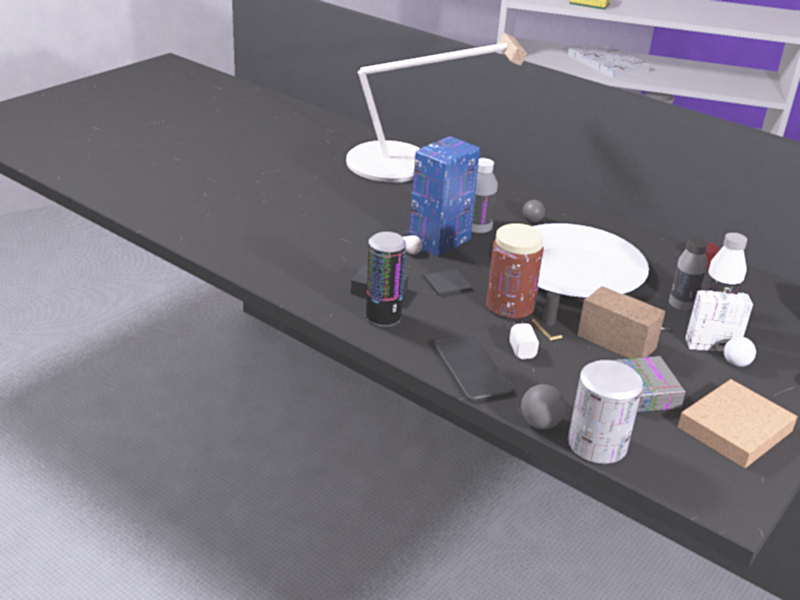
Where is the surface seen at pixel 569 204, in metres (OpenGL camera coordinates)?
(0.314, 0.177, -1.806)

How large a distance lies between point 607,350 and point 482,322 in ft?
0.614

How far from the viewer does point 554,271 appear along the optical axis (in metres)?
1.589

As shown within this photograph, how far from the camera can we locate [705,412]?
1265mm

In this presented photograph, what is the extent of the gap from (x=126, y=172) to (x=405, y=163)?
523mm

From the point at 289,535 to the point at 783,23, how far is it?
1.897 metres

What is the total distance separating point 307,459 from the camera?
2.458 metres

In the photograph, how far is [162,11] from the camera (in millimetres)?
3367

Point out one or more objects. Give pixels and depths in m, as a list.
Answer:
- bulb (413,244): 1.598 m
- jar (515,271): 1.420 m

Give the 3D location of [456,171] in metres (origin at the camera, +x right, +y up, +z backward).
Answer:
(0.090, 0.205, -1.554)

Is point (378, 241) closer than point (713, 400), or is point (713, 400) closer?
point (713, 400)

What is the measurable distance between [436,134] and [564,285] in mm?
799

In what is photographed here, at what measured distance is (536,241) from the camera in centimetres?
141.4

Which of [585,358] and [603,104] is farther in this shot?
[603,104]

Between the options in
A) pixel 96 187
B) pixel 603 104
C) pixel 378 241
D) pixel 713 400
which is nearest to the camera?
pixel 713 400

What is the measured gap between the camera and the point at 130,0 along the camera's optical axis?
3291mm

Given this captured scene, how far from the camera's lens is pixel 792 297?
1.571m

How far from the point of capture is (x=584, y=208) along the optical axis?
1.795m
